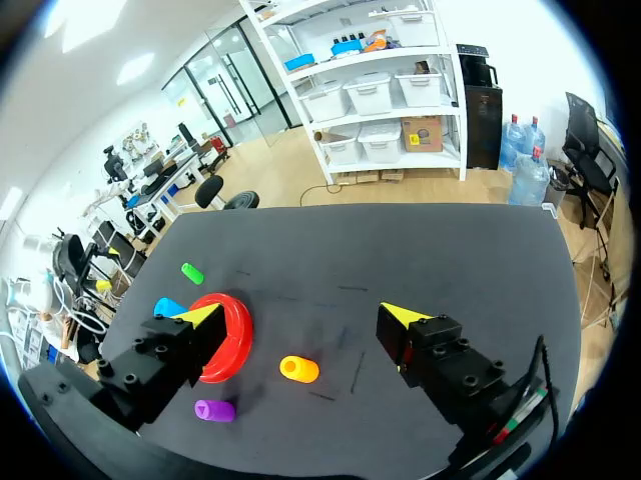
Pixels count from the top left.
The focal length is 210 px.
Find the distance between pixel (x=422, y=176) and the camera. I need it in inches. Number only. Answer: 57.1
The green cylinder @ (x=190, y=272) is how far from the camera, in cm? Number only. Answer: 41.0
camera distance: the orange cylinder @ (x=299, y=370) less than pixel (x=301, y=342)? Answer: Yep.
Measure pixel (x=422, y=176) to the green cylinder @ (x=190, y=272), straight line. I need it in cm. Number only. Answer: 163.9
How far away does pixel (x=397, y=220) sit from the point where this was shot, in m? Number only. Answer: 0.353
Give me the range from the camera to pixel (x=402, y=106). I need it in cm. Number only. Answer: 107.7
